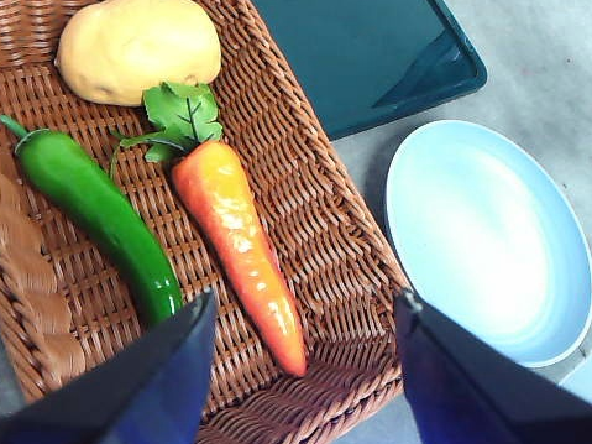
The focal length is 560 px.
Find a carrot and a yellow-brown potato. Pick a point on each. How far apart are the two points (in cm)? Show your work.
Carrot: at (237, 250), depth ≈ 30.7 cm
Yellow-brown potato: at (139, 46), depth ≈ 30.3 cm
Gap in the image plane ≈ 12.2 cm
Depth gap = 30.7 − 30.3 = 0.4 cm
Straight-line distance = √(gap in the image plane² + depth gap²) = √(12.2² + 0.4²) = 12.2 cm
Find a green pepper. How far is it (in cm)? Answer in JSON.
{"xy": [101, 213], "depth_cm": 28.2}
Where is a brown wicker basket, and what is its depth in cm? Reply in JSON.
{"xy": [323, 208], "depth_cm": 33.6}
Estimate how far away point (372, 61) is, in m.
0.483
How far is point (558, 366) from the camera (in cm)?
42.7
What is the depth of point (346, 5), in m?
0.501
